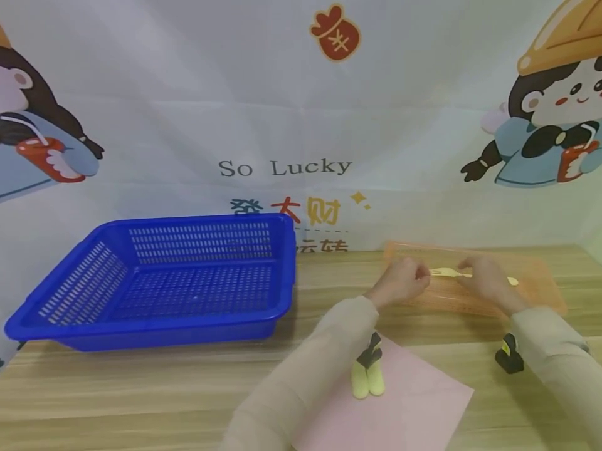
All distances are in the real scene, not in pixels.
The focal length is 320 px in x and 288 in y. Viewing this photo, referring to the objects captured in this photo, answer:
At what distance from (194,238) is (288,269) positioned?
0.251 meters

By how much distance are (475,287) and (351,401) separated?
24.4cm

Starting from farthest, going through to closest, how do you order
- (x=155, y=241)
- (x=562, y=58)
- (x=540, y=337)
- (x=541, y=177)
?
(x=155, y=241)
(x=541, y=177)
(x=562, y=58)
(x=540, y=337)

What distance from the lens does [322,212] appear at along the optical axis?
0.609m

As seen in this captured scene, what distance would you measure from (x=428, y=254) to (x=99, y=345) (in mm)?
532

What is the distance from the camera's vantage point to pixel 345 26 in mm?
378

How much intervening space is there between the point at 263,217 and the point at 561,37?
20.92 inches

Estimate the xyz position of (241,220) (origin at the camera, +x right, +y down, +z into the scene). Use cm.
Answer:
(-11.1, -0.9, 63.5)

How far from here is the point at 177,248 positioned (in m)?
0.661

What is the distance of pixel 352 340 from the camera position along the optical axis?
1.149 ft

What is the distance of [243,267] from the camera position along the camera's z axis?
0.642 m

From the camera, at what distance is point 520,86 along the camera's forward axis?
411 mm

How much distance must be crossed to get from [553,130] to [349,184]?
1.098 ft

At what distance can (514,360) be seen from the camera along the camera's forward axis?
37.5cm

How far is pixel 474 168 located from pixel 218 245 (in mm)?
491

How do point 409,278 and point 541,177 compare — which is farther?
point 541,177

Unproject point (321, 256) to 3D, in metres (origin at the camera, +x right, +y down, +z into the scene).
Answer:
(0.044, 0.072, 0.672)

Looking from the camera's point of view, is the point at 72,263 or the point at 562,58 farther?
the point at 72,263

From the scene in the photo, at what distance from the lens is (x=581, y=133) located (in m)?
0.463

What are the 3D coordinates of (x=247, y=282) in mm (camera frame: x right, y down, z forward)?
(-97, 117, 610)

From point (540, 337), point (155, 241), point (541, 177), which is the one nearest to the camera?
point (540, 337)

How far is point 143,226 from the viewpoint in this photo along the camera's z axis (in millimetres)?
635
